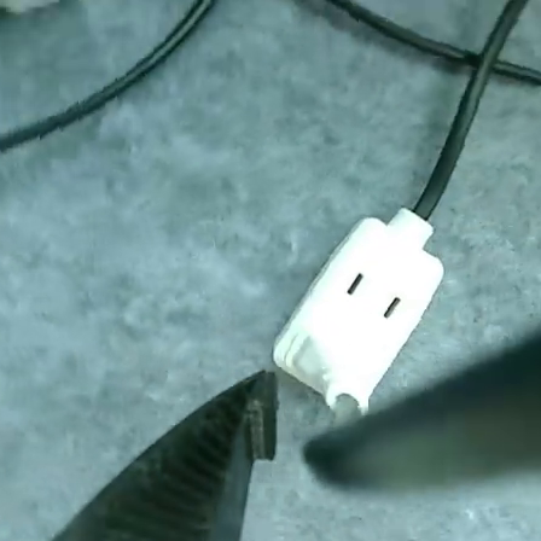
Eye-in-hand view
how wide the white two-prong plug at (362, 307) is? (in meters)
0.032 meters
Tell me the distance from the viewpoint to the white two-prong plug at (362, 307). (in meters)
0.155 meters
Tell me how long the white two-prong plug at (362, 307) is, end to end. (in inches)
2.3 inches
